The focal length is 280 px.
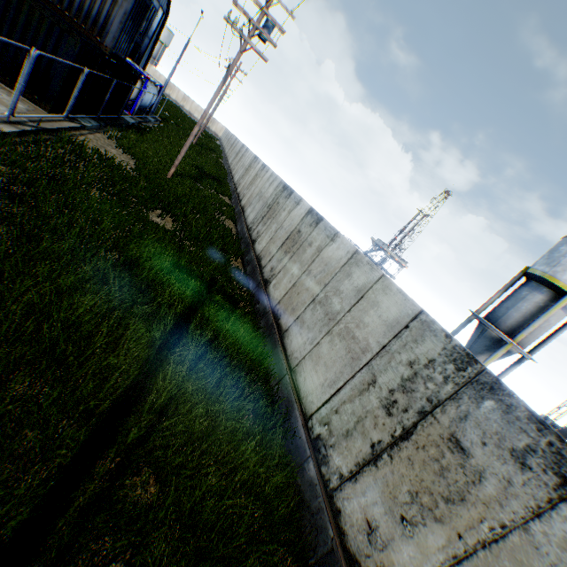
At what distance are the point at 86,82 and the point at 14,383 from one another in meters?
14.7

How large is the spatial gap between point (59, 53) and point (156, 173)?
4879 millimetres

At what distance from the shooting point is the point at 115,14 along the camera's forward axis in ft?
38.9

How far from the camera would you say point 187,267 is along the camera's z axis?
26.7 feet

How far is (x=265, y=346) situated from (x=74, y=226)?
5.27 metres

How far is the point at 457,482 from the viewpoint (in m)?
3.16

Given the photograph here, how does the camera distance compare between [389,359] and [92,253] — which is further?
[92,253]

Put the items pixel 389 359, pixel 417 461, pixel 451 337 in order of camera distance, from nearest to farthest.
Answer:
1. pixel 417 461
2. pixel 451 337
3. pixel 389 359

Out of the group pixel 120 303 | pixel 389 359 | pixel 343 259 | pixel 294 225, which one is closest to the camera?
pixel 389 359

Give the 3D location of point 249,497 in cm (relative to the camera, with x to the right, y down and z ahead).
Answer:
(-49, 306, 405)

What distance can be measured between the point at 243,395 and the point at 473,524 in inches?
152

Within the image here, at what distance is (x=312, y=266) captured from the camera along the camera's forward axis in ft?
25.5

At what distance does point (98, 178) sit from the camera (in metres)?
8.78

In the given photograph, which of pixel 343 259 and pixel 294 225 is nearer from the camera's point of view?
pixel 343 259

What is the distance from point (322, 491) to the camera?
4.36 metres

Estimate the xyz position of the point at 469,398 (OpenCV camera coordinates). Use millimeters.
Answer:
(2269, 1396, 3449)

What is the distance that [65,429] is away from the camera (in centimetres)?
321

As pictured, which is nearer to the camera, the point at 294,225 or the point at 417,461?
the point at 417,461

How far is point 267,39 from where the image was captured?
42.2ft

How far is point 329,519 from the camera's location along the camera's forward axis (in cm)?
406

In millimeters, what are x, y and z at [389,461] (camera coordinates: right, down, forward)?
(1432, 2402, 3834)

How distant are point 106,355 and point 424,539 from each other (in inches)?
184

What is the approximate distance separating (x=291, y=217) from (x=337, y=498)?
335 inches
